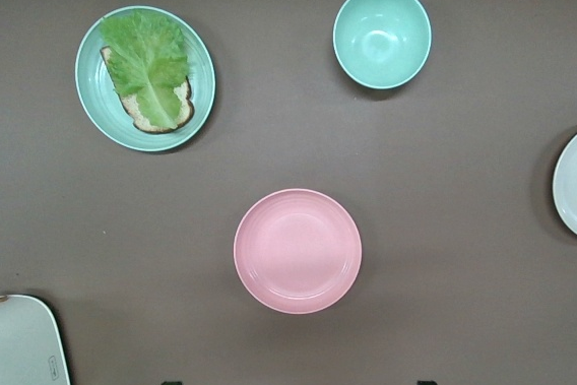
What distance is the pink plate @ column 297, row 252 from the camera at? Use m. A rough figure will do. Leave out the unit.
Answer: 0.63
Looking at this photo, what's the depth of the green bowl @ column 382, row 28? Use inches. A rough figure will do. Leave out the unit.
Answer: 22
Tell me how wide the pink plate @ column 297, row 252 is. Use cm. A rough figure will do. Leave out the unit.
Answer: 20
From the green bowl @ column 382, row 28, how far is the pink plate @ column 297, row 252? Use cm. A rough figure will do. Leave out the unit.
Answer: 36
